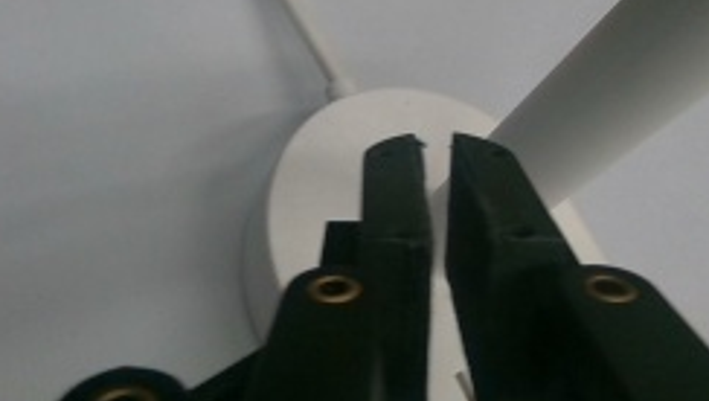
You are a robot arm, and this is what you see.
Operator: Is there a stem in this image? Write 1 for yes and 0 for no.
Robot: 1
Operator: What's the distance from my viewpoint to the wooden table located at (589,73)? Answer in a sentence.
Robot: I can't find the wooden table in this picture.
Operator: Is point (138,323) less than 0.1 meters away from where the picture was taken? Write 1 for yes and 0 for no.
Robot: 0
